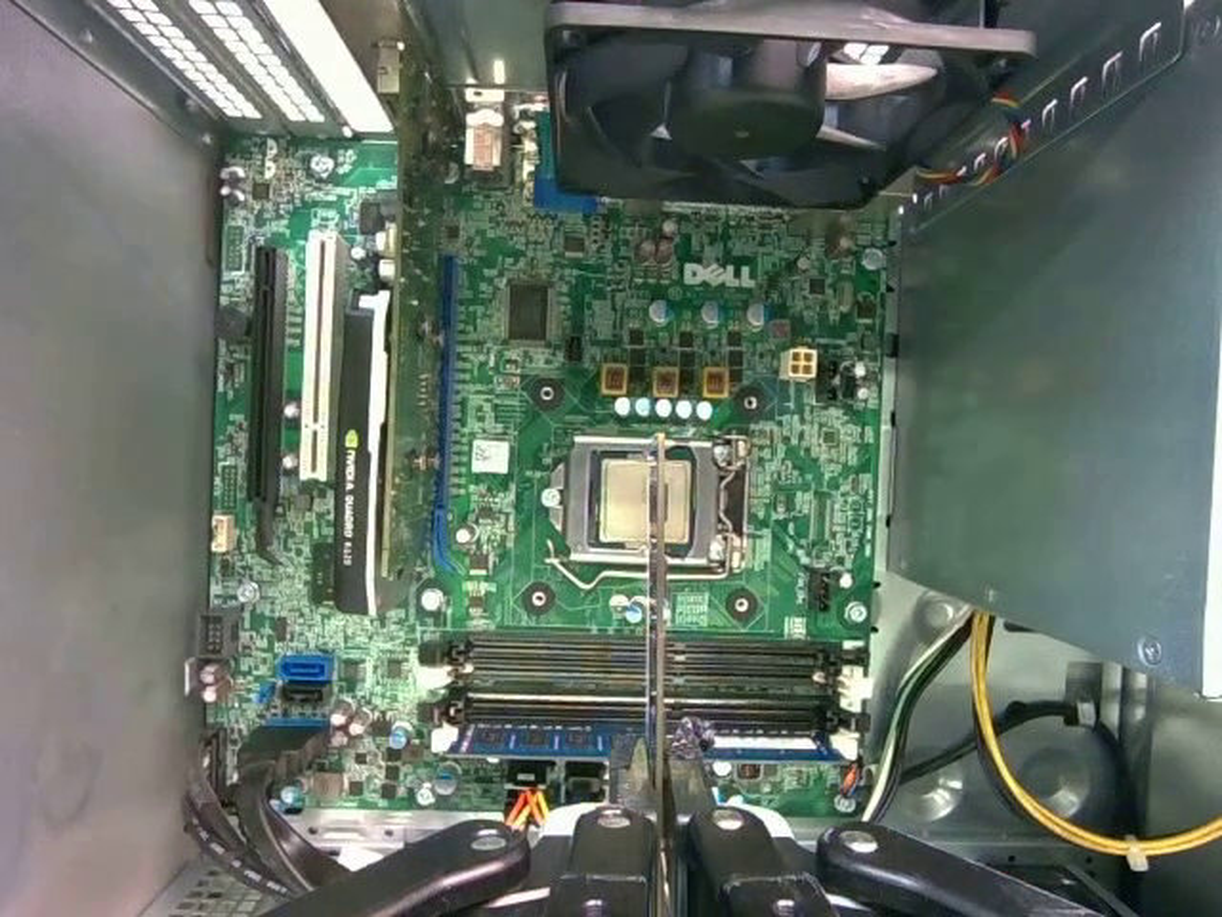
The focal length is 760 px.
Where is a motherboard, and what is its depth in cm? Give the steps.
Location: (464, 344)
Endpoints: (214, 446), (878, 479)
Span in the image = √((878 - 214)² + (479 - 446)²) = 665 px
True span ≈ 24.4 cm
Depth = focal length · true span / span in the image = 760 · 24.4 / 665 = 27.9 cm
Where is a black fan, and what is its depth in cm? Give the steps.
Location: (766, 104)
Endpoints: (552, 104), (982, 104)
Span in the image = 982 - 552 = 430 px
True span ≈ 9.5 cm
Depth = focal length · true span / span in the image = 760 · 9.5 / 430 = 16.8 cm
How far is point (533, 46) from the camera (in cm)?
21.2
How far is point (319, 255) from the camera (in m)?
0.258
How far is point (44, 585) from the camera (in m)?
0.194
